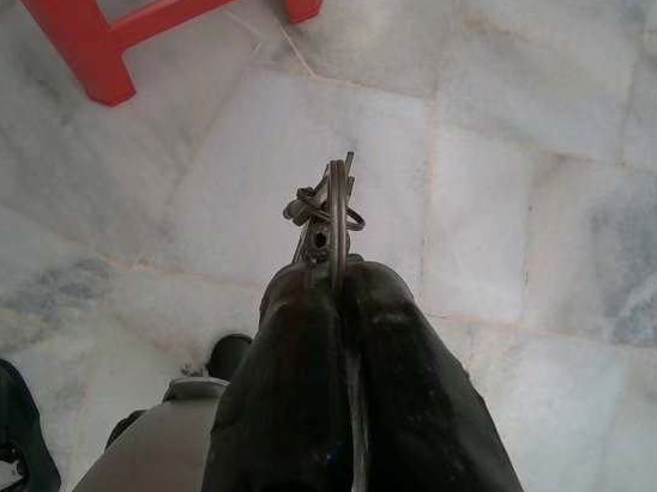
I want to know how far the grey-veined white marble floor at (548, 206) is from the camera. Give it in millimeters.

697 millimeters

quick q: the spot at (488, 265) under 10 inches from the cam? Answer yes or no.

No

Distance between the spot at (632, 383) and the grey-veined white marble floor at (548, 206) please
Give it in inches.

11.0 inches

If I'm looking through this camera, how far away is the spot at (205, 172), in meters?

0.641 meters

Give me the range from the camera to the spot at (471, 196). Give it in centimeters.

68.2 centimeters

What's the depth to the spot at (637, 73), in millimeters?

725 millimeters

